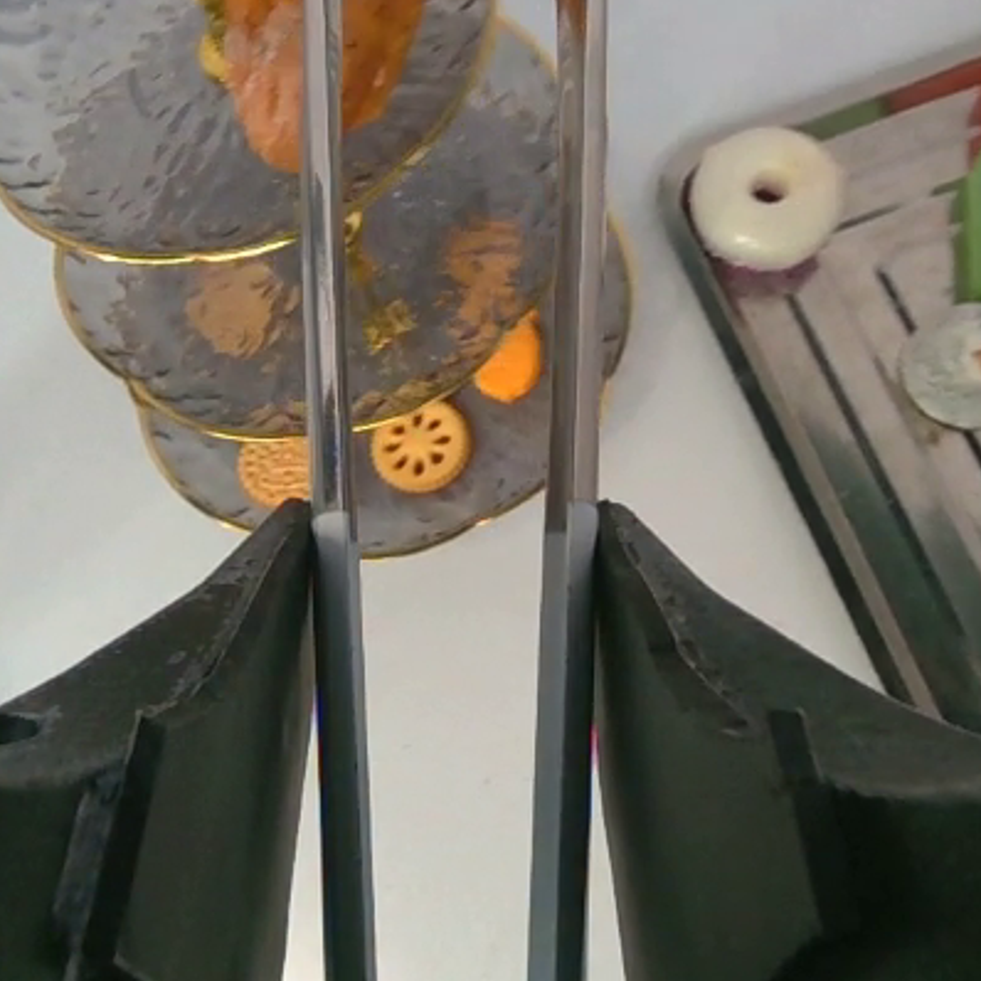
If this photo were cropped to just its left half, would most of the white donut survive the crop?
No.
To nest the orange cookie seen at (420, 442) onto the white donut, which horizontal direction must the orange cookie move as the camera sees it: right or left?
Right.
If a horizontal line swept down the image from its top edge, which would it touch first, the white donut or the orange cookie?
The white donut.
